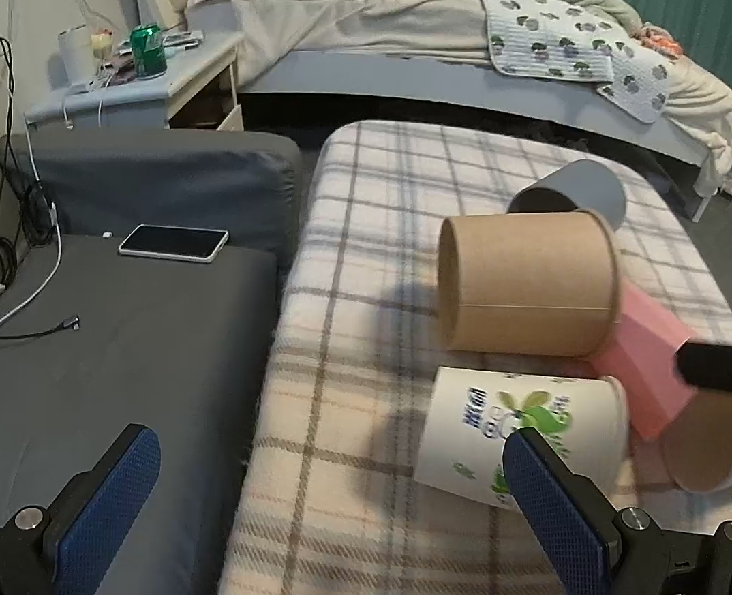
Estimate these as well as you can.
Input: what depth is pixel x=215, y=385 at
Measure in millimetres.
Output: 434 mm
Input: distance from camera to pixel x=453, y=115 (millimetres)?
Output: 1312 mm
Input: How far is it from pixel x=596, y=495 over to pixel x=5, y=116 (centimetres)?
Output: 103.5 cm
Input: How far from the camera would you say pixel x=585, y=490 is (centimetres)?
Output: 7.5 cm
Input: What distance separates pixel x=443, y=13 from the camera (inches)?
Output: 38.8 in
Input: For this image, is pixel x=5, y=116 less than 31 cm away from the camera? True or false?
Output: False
